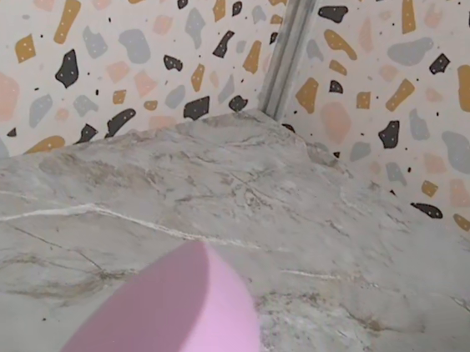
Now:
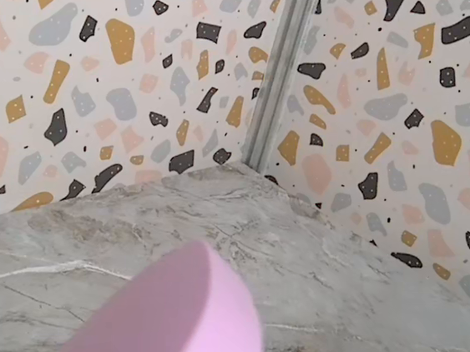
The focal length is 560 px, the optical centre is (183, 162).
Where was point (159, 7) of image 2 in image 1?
out of view
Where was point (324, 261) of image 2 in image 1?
[341, 209]
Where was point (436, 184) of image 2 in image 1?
[460, 133]
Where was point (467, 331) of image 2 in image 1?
out of view
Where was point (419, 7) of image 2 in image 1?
out of view
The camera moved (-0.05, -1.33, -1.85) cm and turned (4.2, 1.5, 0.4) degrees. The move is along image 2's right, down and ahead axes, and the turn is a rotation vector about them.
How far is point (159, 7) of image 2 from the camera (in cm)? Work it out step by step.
Same point in image 1: out of view, so can't triangulate
Depth by eye ≈ 70.8 cm
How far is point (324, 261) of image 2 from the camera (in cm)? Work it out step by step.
Same point in image 1: (341, 209)
Lens distortion: small, but non-square pixels can throw off triangulation
Depth by eye ≈ 72.6 cm
